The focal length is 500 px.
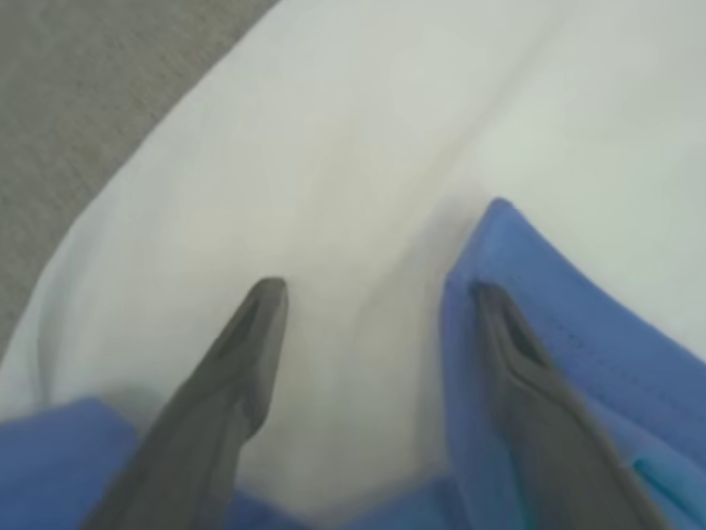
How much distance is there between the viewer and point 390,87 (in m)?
0.116

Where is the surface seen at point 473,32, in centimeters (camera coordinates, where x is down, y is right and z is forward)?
(-5.6, 2.9, 11.7)

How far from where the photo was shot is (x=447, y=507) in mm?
98

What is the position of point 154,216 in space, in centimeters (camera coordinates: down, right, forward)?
(-1.1, -4.6, 11.6)

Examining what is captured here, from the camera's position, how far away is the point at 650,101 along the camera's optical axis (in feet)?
0.375

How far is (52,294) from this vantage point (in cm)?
11.8

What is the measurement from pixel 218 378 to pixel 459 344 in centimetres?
4.8

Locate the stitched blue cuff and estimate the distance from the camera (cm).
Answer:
(622, 371), 9.5 cm

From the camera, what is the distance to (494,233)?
10.3 centimetres

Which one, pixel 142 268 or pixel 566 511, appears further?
pixel 142 268

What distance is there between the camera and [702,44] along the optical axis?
0.116 metres

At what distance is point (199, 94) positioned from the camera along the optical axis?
118mm

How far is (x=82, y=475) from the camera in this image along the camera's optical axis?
95mm

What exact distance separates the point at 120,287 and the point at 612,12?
13.4 centimetres

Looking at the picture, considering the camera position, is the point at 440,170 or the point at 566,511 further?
the point at 440,170

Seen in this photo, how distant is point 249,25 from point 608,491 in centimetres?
12.0

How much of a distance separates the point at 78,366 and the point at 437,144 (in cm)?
9.7
